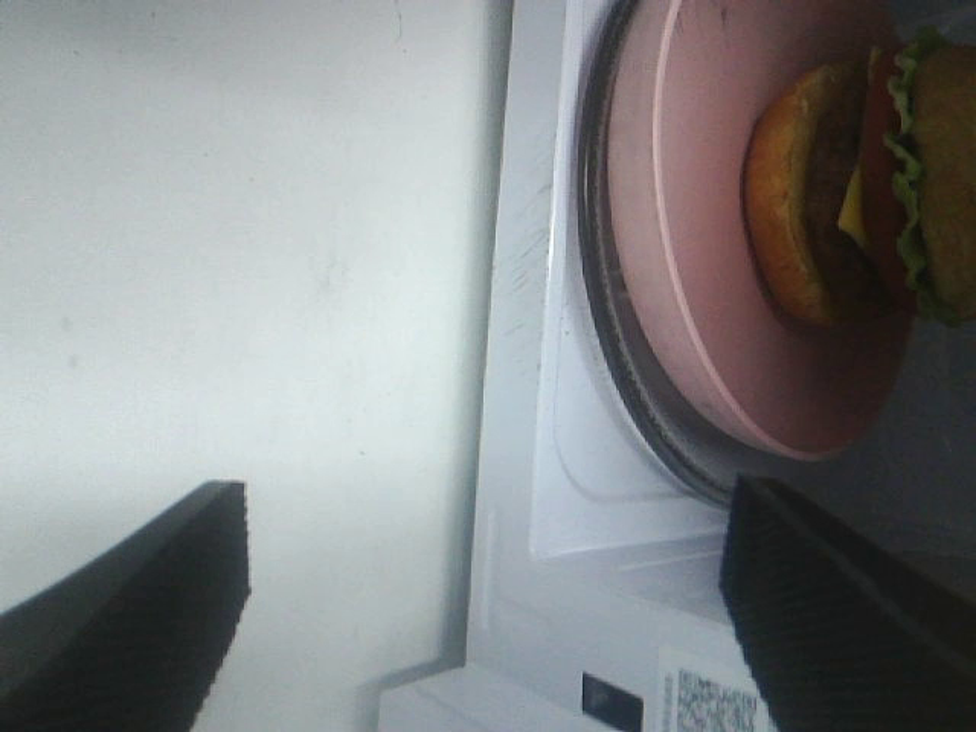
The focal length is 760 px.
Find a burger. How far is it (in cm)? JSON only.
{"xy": [859, 182], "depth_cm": 27.3}
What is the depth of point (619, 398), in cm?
26.7
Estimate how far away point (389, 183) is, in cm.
26.5
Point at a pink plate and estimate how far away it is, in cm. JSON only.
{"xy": [795, 389], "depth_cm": 30.4}
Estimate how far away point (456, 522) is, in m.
0.286
